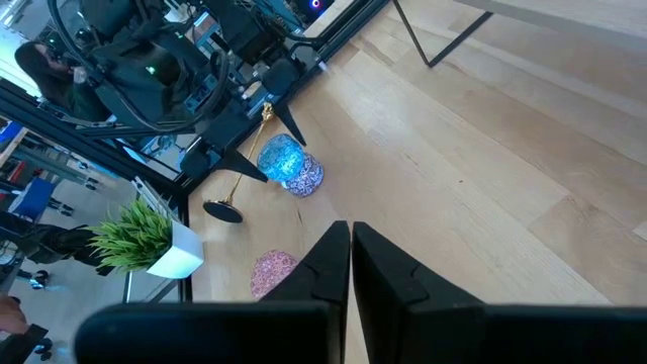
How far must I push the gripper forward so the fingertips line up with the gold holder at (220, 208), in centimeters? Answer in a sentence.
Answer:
Moving straight along its axis, the tool tip reaches the level of the gold holder at (220, 208) after 37.1 centimeters.
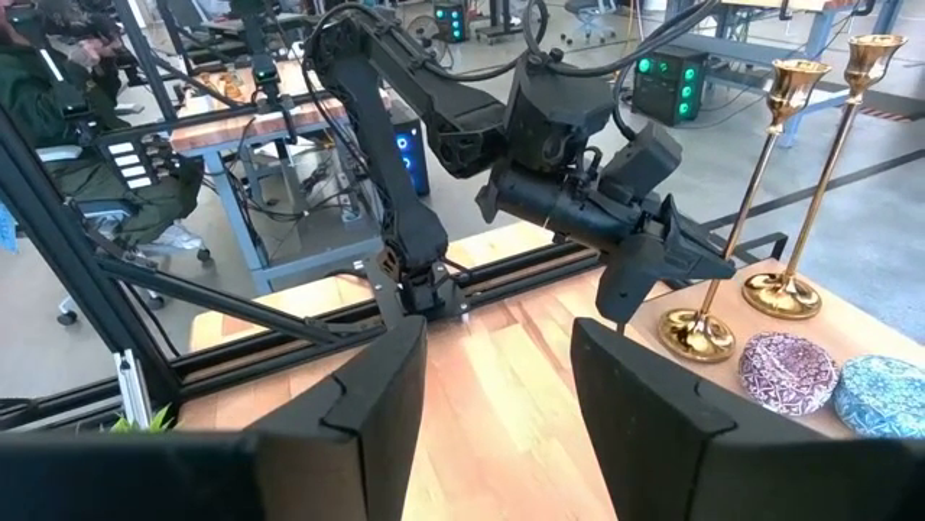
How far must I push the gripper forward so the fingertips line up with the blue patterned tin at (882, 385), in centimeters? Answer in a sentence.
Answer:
Moving straight along its axis, the tool tip reaches the level of the blue patterned tin at (882, 385) after 18.8 centimeters.
